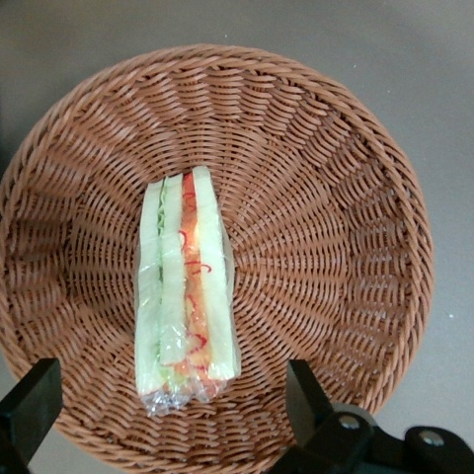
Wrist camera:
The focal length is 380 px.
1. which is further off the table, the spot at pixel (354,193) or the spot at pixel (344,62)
spot at pixel (354,193)
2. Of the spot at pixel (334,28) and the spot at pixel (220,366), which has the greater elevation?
spot at pixel (220,366)
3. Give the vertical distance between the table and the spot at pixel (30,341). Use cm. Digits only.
4.6
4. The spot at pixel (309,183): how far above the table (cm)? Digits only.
1.7
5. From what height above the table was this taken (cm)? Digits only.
30.3
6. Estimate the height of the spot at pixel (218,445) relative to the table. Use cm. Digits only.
4.0
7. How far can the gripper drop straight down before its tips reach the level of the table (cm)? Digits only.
14.2
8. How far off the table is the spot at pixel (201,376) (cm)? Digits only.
12.7
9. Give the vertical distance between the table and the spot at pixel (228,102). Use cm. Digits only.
2.8
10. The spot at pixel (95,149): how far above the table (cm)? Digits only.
2.5
